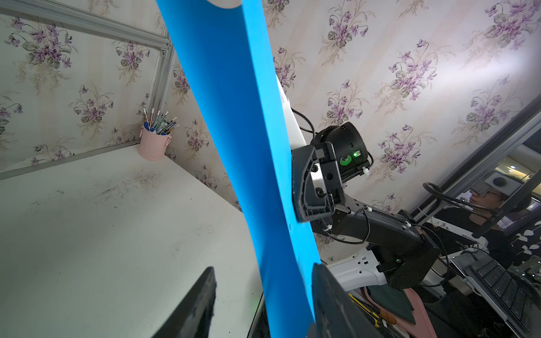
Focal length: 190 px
1. How do the surface at 149,50 and the surface at 309,155 compare, which is closer to the camera?
the surface at 309,155
2. Depth of the surface at 392,156 from the viewer?
60.8cm
3. Could you estimate how far the surface at 317,172 is from the camera?
17.8cm
4. Find the distance between the surface at 464,12 and the camera.
46.5cm
5. What's the camera depth reading for the surface at 187,222?
63.0cm
6. What is the distance between the surface at 403,35 and the surface at 187,222, measured point to point?
82.3cm
7. How far into the scene is the surface at 403,35, counting from the camera?
51.6cm
